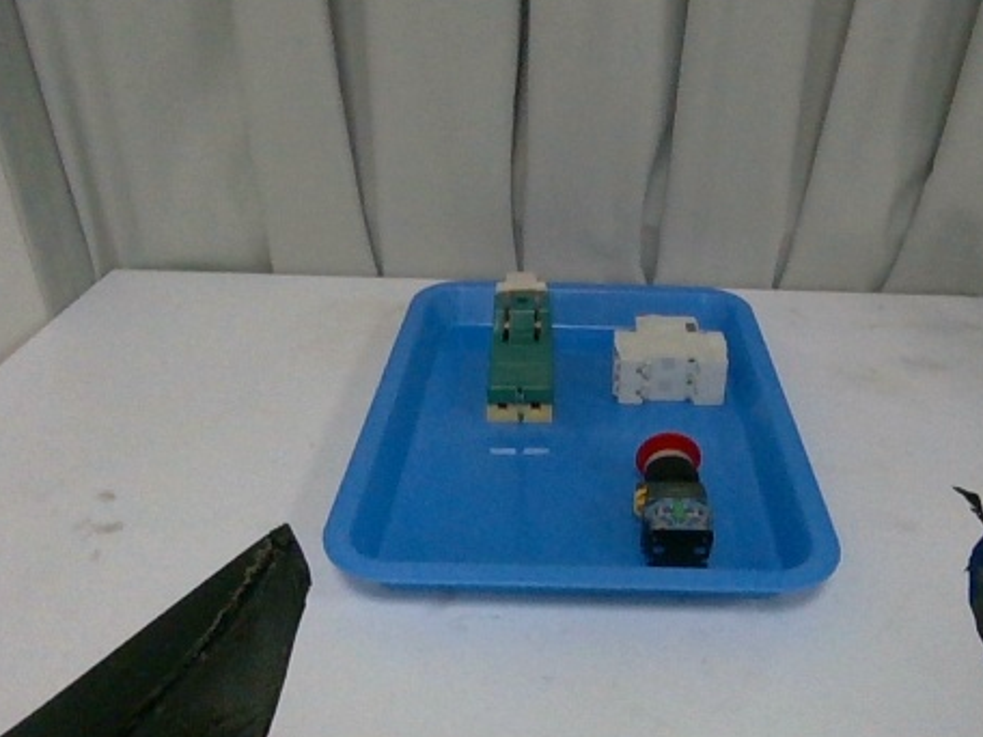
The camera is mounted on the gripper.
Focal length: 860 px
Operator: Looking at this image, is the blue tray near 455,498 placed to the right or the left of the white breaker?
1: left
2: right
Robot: 1
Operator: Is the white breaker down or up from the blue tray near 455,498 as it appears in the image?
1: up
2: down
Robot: 1
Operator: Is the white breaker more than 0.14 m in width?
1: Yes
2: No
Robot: 2
